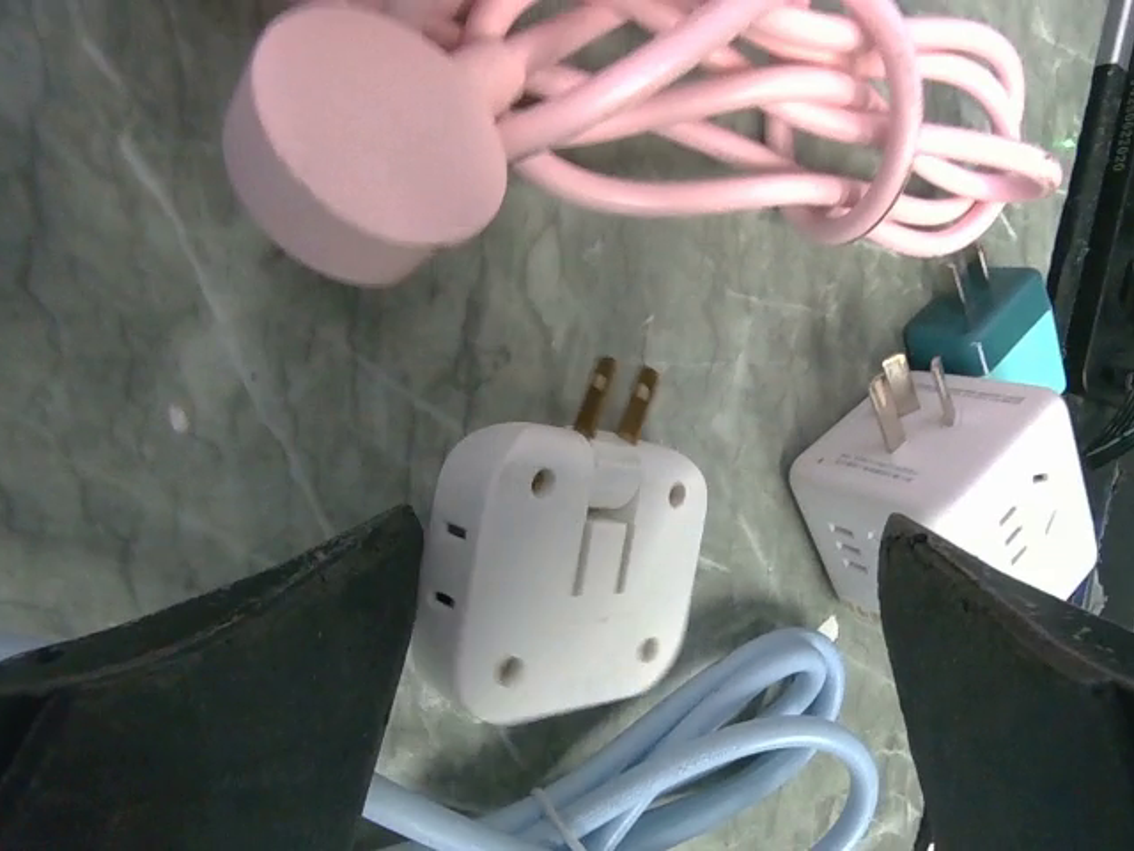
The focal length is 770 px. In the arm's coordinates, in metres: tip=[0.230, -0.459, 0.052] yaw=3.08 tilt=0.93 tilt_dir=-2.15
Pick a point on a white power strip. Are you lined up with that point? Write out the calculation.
White power strip: at (952, 452)
Where the gripper would land, going straight down: (614, 505)
Offset right in the picture ≈ 0.082 m
Offset up in the picture ≈ 0.009 m
Picture right, in the arm's axes = (cos(yaw), sin(yaw)) = (cos(3.08), sin(3.08)) = (-0.998, 0.062)
Picture up, in the arm's axes = (-sin(yaw), cos(yaw)) = (-0.062, -0.998)
Move = offset right × picture right + offset up × picture up = 0.082 × (-0.998, 0.062) + 0.009 × (-0.062, -0.998) = (-0.082, -0.004) m
Target = tip + move = (0.230, -0.459) + (-0.082, -0.004) = (0.148, -0.463) m
Distance to move = √((-0.082)² + (-0.004)²) = 0.082 m
Lined up (within 0.02 m)? 0.082 ≥ 0.02, so no
